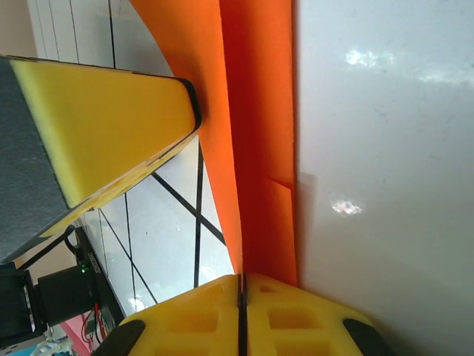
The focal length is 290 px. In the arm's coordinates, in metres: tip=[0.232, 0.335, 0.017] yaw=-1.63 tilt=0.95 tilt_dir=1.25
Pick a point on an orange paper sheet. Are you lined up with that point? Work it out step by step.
Orange paper sheet: pixel (229, 46)
Where the gripper would land if it went straight down: (260, 281)
Error right in the image ~ 0.002 m
Error up in the image ~ 0.070 m
Image right, in the arm's axes = (cos(yaw), sin(yaw)) = (cos(-1.63), sin(-1.63)) = (-0.059, -0.998)
Image up, in the arm's axes = (-sin(yaw), cos(yaw)) = (0.998, -0.059)
Move = error right * image right + error up * image up = 0.002 * (-0.059, -0.998) + 0.070 * (0.998, -0.059) = (0.070, -0.006) m
New position = tip + move = (0.232, 0.335) + (0.070, -0.006) = (0.302, 0.329) m
Distance to move = sqrt(0.070**2 + (-0.006)**2) = 0.070 m
Lined up (within 0.02 m)? 0.070 >= 0.02, so no
